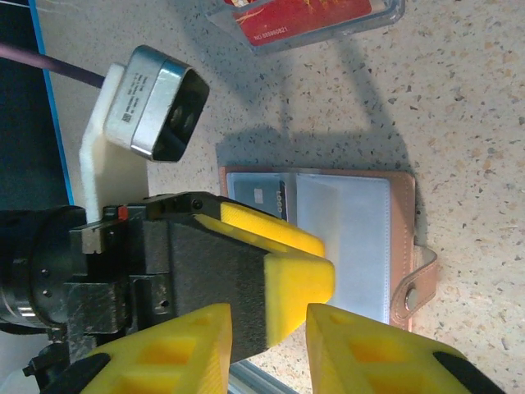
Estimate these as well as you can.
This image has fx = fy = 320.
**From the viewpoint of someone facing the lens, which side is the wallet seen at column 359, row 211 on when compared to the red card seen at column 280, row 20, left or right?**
left

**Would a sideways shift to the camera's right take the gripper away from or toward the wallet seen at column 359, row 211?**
toward

